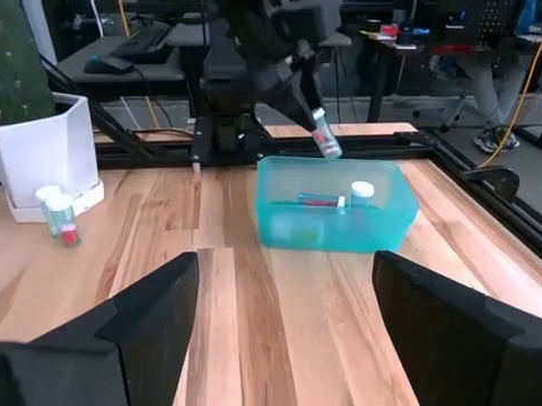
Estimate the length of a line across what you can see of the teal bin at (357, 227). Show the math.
Real span ≈ 17.5 cm
Opposite edges: (256, 201), (416, 208)
Apparent span = √((416 - 256)² + (208 - 201)²) = 160 px
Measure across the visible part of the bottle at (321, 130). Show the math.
Real span ≈ 5.9 cm
Opposite edges: (313, 111), (333, 158)
Apparent span = √((333 - 313)² + (158 - 111)²) = 51 px
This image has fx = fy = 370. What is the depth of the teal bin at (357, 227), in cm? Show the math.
Distance from the camera = focal length × real span / apparent span = 370 × 17.5 / 160 = 40.5 cm
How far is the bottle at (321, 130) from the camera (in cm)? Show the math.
Distance from the camera = focal length × real span / apparent span = 370 × 5.9 / 51 = 42.8 cm
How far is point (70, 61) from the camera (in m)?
0.999
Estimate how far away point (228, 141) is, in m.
0.602
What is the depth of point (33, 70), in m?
0.419
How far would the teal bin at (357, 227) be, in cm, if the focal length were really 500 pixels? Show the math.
Distance from the camera = focal length × real span / apparent span = 500 × 17.5 / 160 = 54.7 cm
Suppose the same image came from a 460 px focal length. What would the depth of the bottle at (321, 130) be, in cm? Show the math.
Distance from the camera = focal length × real span / apparent span = 460 × 5.9 / 51 = 53.2 cm
